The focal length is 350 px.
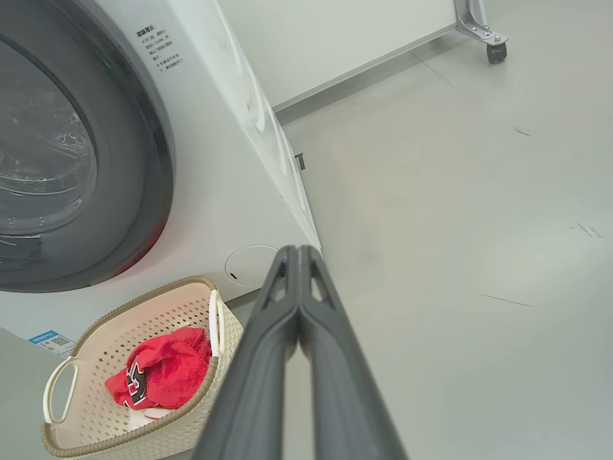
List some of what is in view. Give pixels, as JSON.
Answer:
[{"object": "basket", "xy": [142, 445]}]

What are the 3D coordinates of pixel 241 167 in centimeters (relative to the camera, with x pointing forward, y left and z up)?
(47.4, 9.0, 8.6)

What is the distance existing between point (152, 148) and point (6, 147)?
8.94 inches

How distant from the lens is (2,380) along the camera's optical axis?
0.79m

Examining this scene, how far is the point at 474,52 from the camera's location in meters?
1.02

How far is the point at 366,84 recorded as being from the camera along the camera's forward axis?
3.744ft

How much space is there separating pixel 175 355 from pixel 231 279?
16.6 centimetres

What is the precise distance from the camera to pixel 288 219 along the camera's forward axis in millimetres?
549

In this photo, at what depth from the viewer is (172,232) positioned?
20.28 inches

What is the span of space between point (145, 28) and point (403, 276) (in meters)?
0.49

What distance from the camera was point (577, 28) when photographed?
2.990ft

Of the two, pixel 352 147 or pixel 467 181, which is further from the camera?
pixel 352 147

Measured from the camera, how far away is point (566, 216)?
559 mm

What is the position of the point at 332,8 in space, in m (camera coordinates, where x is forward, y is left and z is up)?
(0.924, -0.065, 0.569)

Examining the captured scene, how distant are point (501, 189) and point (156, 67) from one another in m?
0.59

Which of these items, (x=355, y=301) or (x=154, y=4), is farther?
(x=355, y=301)

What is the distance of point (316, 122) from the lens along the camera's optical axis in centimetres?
108.9

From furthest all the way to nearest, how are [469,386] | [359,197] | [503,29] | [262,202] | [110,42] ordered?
[503,29]
[359,197]
[262,202]
[469,386]
[110,42]
